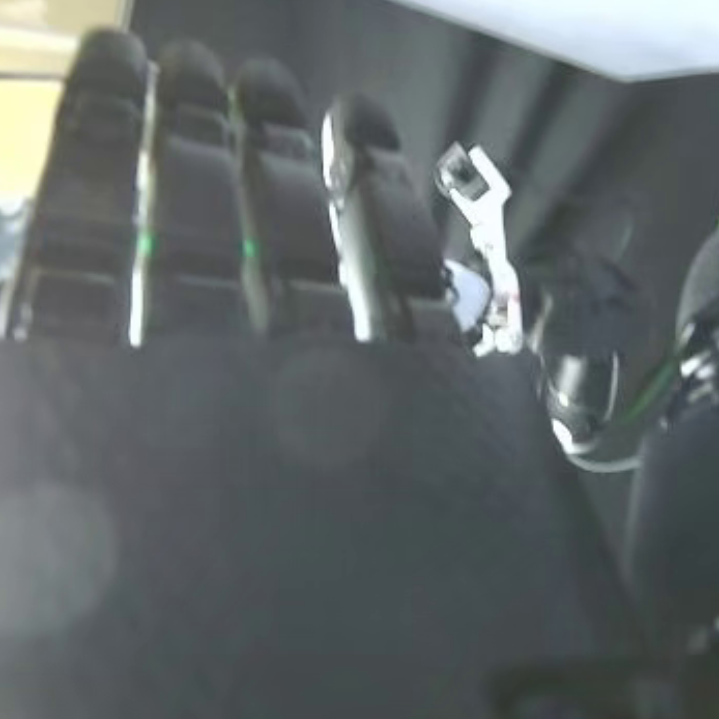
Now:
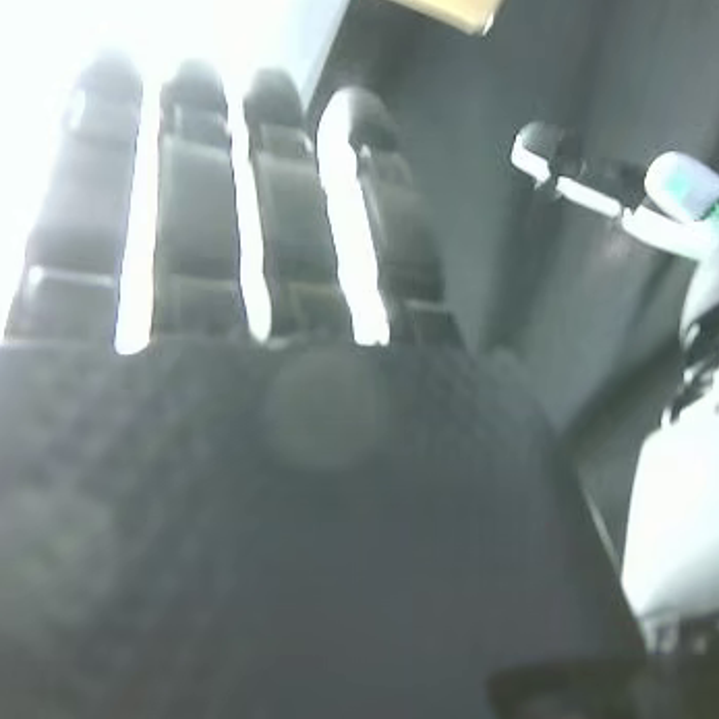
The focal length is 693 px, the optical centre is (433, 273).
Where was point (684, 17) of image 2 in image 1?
[374, 32]
